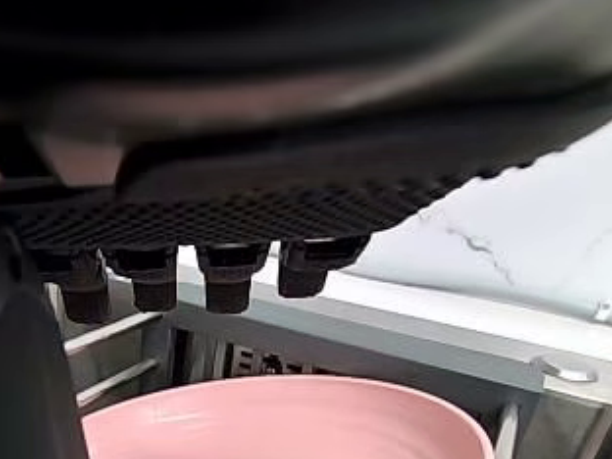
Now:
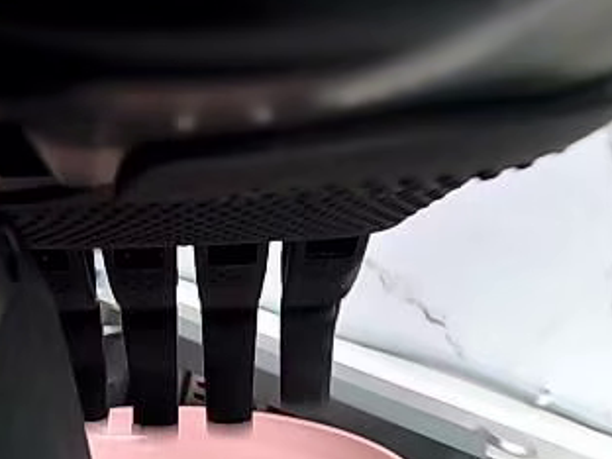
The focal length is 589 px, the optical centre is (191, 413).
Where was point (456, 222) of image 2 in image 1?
hidden
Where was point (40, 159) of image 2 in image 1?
on the gripper
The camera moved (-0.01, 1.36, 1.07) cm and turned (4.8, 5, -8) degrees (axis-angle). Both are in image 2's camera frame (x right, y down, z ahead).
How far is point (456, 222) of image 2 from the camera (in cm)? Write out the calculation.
In image 1: hidden, so can't triangulate
Depth by eye ≈ 39.9 cm
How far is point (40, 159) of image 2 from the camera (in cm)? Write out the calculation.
In image 1: it moves with the camera, so can't triangulate
Depth by eye ≈ 5.3 cm
